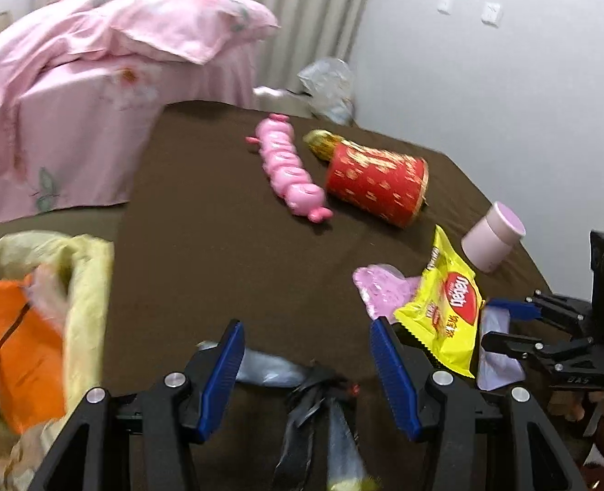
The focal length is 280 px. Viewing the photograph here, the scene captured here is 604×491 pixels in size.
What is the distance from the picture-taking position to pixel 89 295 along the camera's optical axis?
5.56 inches

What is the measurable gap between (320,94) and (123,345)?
174.2 centimetres

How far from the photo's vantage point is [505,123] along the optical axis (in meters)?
0.611

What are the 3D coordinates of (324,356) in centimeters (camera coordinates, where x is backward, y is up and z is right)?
(-15.6, -6.5, 1.3)

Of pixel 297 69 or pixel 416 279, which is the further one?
pixel 297 69

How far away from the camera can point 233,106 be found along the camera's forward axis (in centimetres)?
35.9

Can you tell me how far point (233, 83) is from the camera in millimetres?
383

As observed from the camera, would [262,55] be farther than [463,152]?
Yes

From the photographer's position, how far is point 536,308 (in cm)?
19.5

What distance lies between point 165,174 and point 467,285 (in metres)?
0.286

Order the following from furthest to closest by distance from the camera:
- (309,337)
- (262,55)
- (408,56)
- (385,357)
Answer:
(262,55), (408,56), (309,337), (385,357)

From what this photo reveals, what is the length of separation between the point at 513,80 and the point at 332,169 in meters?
0.791

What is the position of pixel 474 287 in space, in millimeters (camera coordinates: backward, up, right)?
(-210, -36, 151)

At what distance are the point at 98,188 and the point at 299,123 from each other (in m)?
0.379

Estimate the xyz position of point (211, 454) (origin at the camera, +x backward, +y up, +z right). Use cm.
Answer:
(-10.2, -9.9, -4.4)

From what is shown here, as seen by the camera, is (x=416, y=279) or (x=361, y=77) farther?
(x=361, y=77)

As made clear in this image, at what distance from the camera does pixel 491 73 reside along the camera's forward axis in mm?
618

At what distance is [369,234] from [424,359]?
0.563 feet

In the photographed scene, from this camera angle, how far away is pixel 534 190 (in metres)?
0.543

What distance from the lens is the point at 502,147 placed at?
2.106 ft

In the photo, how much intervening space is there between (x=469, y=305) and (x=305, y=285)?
136 mm

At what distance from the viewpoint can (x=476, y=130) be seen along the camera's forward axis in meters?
0.742

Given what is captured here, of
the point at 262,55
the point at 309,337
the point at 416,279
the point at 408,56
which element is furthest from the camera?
the point at 262,55
